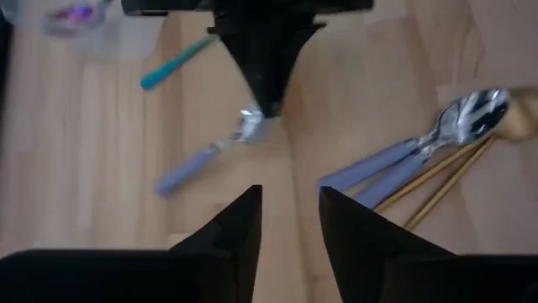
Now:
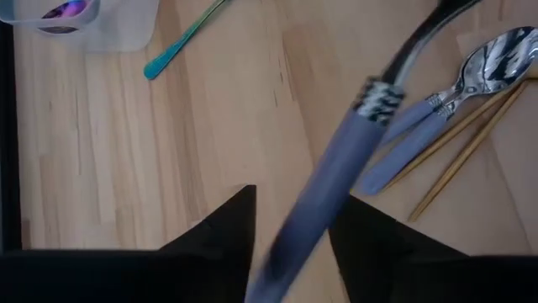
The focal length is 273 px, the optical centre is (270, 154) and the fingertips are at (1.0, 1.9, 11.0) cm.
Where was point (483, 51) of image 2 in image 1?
[457, 107]
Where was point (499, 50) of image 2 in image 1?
[471, 106]
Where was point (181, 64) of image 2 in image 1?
[178, 78]
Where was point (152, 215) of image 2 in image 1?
[130, 222]
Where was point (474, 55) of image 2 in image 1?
[449, 108]
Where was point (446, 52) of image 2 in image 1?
[426, 101]
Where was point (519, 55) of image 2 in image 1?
[488, 113]
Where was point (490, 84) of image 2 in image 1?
[462, 136]
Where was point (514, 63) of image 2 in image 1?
[483, 120]
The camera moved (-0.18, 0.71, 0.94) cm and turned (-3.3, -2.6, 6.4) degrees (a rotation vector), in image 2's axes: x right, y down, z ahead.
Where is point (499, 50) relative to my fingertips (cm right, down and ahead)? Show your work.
Match in image 1: (471, 106)
Lens distortion: small
Corrected for the turn = (471, 106) rotated by (3.3, 2.6, -6.4) degrees = (486, 64)
Shift in y = 64 - 50 = 14 px
Pixels from centre = 64 - 154 = -90 px
Depth = (focal length * move down - pixels from centre * move ahead) / shift = (273 * 0.71 - (-90) * 0.94) / 14 = (193.83 - (-84.6)) / 14 = 278.43 / 14 = 19.9 cm
Right of the camera ~ 16.9 cm
Down from the camera ~ -7.7 cm
Offset = (right, down, depth) - fingertips = (16.9, -7.7, 19.9) - (1.0, 1.9, 11.0) = (15.9, -9.6, 8.9) cm
Between the fingers? no
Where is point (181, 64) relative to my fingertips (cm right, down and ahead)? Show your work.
Match in image 1: (178, 78)
Lens distortion: small
Corrected for the turn = (178, 78) rotated by (3.3, 2.6, -6.4) degrees = (181, 72)
Shift in y = 72 - 64 = 8 px, too small to triangulate
Depth ~ 30.5 cm
Right of the camera ~ -10.1 cm
Down from the camera ~ -10.1 cm
Offset = (right, down, depth) - fingertips = (-10.1, -10.1, 30.5) - (1.0, 1.9, 11.0) = (-11.1, -12.0, 19.5) cm
Between the fingers? no
